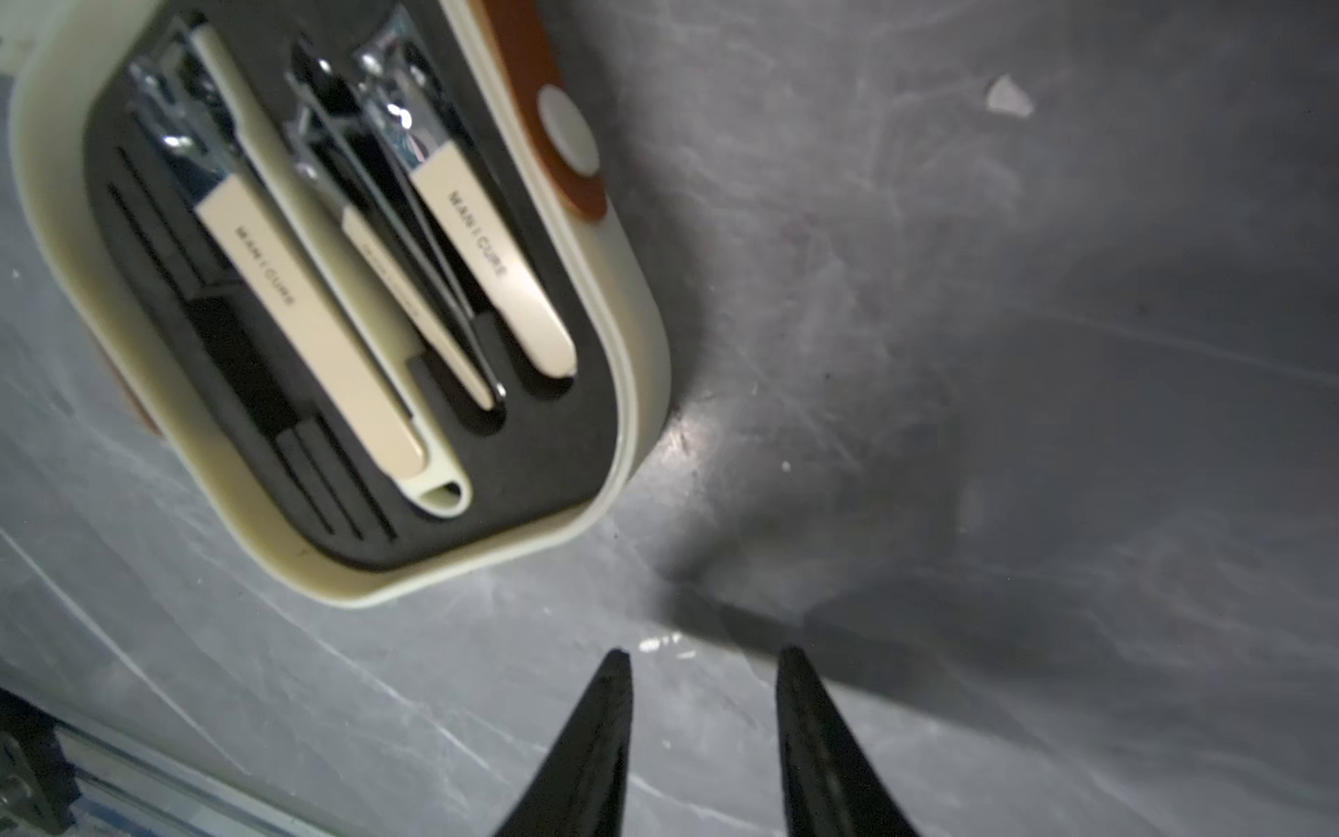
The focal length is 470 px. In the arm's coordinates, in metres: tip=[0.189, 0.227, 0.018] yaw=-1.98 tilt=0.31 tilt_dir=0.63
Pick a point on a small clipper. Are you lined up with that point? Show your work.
Small clipper: pixel (402, 97)
Where the gripper would land: (695, 640)
Offset right in the picture ~ -0.042 m
Offset up in the picture ~ 0.096 m
Picture right, in the arm's axes = (cos(yaw), sin(yaw)) = (cos(-1.98), sin(-1.98)) = (-0.398, -0.917)
Picture up, in the arm's axes = (-sin(yaw), cos(yaw)) = (0.917, -0.398)
Move = offset right * picture right + offset up * picture up = -0.042 * (-0.398, -0.917) + 0.096 * (0.917, -0.398) = (0.105, 0.000) m
Goal = tip + move = (0.189, 0.227) + (0.105, 0.000) = (0.294, 0.227) m
Distance to move = sqrt(0.105**2 + 0.000**2) = 0.105 m
Lined up (within 0.02 m)? 0.105 >= 0.02, so no
